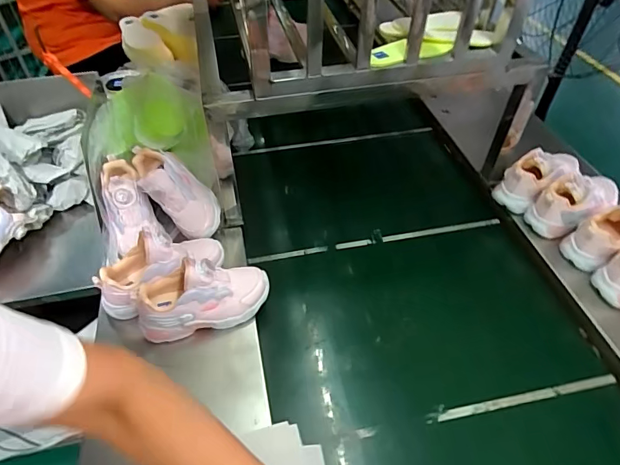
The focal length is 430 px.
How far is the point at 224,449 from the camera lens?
1.226 ft

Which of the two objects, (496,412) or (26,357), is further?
(496,412)

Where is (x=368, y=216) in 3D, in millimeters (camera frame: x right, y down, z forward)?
(189, -55, 1401)

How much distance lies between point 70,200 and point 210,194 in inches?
12.71

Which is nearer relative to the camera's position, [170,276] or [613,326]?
[170,276]

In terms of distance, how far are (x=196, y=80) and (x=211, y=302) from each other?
0.558m

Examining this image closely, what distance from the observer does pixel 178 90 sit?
906 millimetres

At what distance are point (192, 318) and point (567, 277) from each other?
617mm

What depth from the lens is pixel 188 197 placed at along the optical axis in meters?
0.725

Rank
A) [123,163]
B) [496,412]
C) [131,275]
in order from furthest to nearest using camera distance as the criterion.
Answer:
[123,163]
[131,275]
[496,412]

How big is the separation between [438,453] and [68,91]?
942mm

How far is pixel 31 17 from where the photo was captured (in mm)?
1349

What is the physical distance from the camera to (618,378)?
63.1cm

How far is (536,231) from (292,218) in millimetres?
840

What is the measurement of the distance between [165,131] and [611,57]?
131.2 cm

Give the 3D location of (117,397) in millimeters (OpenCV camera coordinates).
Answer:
(-161, 137, 356)

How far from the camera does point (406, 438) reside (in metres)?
0.580

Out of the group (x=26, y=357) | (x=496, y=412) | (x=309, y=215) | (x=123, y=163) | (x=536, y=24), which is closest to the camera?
(x=26, y=357)

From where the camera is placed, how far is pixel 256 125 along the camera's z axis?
1.142m

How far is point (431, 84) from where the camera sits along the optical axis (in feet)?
2.200

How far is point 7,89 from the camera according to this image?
2.815 feet

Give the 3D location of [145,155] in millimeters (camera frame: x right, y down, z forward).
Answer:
(-294, -139, 742)
